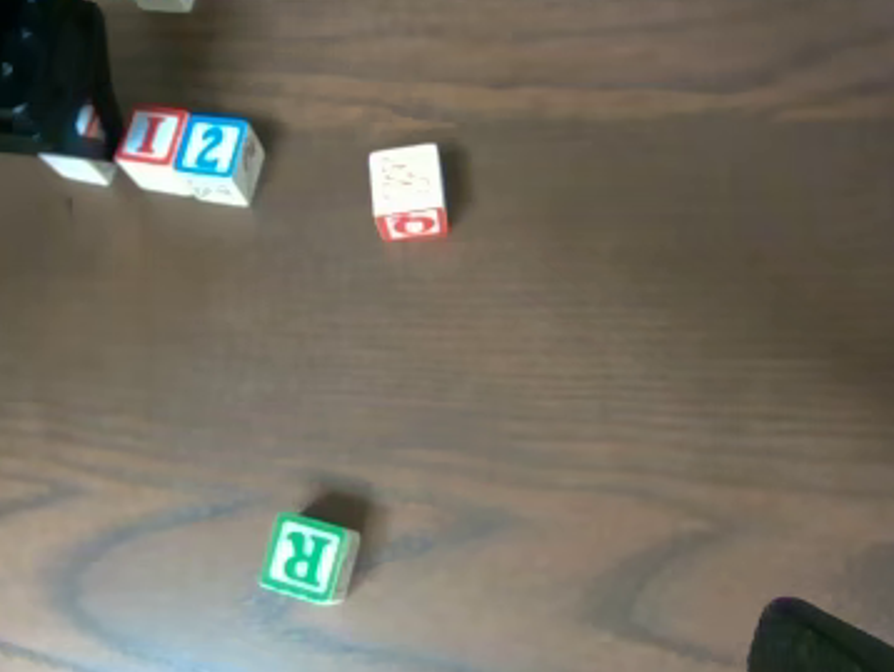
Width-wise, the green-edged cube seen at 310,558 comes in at 3.3 centimetres.
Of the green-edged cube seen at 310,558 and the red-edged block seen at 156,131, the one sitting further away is the red-edged block.
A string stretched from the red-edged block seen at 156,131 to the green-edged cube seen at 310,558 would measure 20.7 centimetres.
